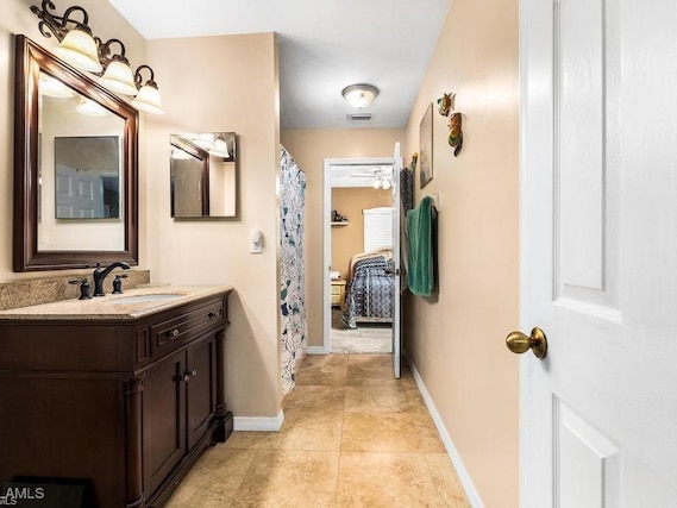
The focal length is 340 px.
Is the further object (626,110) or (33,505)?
(33,505)

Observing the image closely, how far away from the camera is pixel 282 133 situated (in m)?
3.71

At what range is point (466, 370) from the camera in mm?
1578

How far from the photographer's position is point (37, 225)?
1.41 metres

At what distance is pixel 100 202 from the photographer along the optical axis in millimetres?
1776

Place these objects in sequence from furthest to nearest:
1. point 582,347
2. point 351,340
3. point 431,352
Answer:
point 351,340, point 431,352, point 582,347

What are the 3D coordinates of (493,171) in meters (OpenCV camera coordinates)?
(0.58, -0.31, 1.27)

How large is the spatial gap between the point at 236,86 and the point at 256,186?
0.64 m

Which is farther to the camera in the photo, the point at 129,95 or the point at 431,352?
the point at 431,352

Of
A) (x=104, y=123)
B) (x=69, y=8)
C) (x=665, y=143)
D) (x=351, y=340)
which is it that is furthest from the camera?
(x=351, y=340)

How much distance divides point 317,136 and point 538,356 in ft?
11.2

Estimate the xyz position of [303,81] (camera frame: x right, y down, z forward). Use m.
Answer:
(-0.27, -1.35, 2.67)

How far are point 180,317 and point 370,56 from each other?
205cm

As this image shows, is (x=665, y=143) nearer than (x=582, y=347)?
Yes

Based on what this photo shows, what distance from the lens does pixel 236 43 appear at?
6.94 ft

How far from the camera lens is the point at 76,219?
162 cm

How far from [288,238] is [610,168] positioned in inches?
97.6

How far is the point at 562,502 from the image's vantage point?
612 mm

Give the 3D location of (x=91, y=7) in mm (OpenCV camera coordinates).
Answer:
(-1243, -1237, 1722)

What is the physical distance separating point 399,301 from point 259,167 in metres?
1.57

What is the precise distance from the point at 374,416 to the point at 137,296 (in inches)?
63.7

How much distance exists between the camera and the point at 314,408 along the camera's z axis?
2396mm

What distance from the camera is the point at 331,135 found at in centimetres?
366
